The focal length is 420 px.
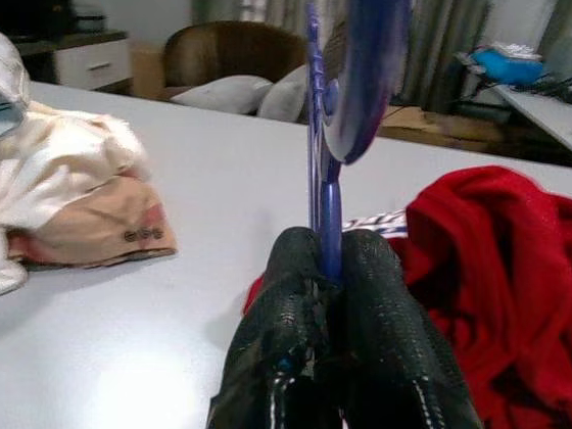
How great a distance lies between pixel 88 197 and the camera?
0.339 metres

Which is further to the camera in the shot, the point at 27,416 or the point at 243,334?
the point at 27,416

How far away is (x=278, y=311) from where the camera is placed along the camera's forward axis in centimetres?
6.5

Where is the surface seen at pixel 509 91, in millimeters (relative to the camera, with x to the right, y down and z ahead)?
(700, -386, 1284)

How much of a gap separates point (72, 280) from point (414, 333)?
1.088 ft

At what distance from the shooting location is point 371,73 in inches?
2.14

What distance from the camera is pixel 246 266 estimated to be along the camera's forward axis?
369 mm

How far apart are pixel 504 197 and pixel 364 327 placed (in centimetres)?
20.4

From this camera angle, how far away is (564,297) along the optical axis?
0.729ft

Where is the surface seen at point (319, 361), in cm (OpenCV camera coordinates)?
(0.5, 2.2, 6.1)

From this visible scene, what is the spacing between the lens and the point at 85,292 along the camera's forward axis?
0.321 meters

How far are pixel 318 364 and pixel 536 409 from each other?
0.798 ft

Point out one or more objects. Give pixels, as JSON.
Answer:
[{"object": "purple wire", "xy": [329, 220]}]

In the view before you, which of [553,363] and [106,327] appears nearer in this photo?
[553,363]

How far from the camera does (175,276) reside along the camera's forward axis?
0.348 m

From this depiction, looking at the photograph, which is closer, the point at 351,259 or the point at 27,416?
the point at 351,259

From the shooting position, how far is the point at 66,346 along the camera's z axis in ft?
0.902

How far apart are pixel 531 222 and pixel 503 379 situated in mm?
95
